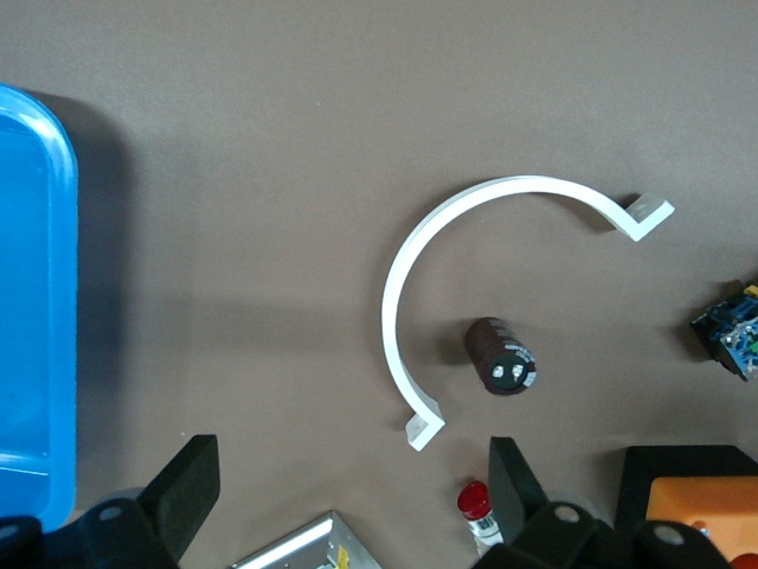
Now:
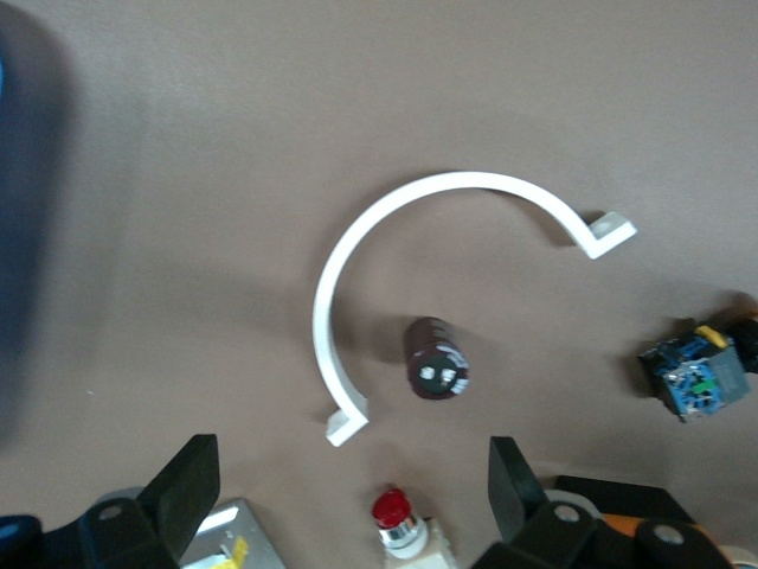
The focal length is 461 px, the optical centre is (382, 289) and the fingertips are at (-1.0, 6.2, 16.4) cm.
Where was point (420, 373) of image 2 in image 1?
[492, 372]
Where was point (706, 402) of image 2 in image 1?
out of view
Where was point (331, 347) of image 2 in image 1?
[401, 360]
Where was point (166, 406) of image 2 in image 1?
[254, 433]
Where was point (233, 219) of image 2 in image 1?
[293, 257]
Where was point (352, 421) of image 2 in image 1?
[431, 425]
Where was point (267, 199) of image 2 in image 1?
[321, 233]
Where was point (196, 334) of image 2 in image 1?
[272, 366]
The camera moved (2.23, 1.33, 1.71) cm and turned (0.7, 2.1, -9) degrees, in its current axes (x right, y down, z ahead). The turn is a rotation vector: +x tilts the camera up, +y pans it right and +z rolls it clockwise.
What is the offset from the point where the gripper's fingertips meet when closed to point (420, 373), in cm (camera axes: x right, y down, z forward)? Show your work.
Same point in image 1: (492, 372)
Lens distortion: small
Corrected for the turn = (492, 372) rotated by (-0.7, -2.1, 9) degrees = (460, 392)
Shift in x = 460 - 420 = 40 px
Pixels from centre = 460 - 382 = 78 px
Depth = (focal length * move right - pixels from centre * move ahead) / shift = (461 * 2.23 - 78 * 1.71) / 40 = (1028.03 - 133.38) / 40 = 894.65 / 40 = 22.4 cm
Right of the camera = (x - centre x) * depth / focal length = (420 - 382) * 22.4 / 461 = 1.8 cm
Down from the camera = (y - centre y) * depth / focal length = (373 - 289) * 22.4 / 461 = 4.1 cm
Offset = (right, down, depth) - fingertips = (1.8, 4.1, 22.4) - (-1.0, 6.2, 16.4) = (2.8, -2.1, 6.0) cm
Between the fingers? no
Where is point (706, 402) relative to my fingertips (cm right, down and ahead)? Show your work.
Same point in image 1: out of view, so can't triangulate
Depth ≈ 25.1 cm
Right of the camera ≈ 17.9 cm
Down from the camera ≈ 6.2 cm
Offset = (right, down, depth) - fingertips = (17.9, 6.2, 25.1) - (-1.0, 6.2, 16.4) = (18.9, 0.0, 8.7) cm
Between the fingers? no
